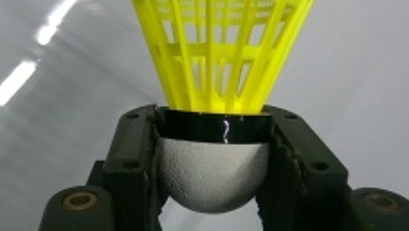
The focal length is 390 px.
<question>does the spot at pixel (x=199, y=82) sit closer to the lens than the spot at pixel (x=107, y=120) does
(Y/N)</question>
<answer>Y</answer>
<question>What depth would a depth sensor at the camera report for the yellow shuttlecock at (x=226, y=10), in millimeters? Number only.</question>
<answer>80</answer>
<question>Between the spot at pixel (x=89, y=195) and the spot at pixel (x=361, y=182), which is at greater depth?</question>
<answer>spot at pixel (x=361, y=182)</answer>
<question>How far away does the spot at pixel (x=159, y=118) sit from the point where this was shot, in millimeters? Number only.</question>
<answer>95</answer>
<question>What is the depth value of the spot at pixel (x=276, y=51), in millimeters? Number only.</question>
<answer>88</answer>
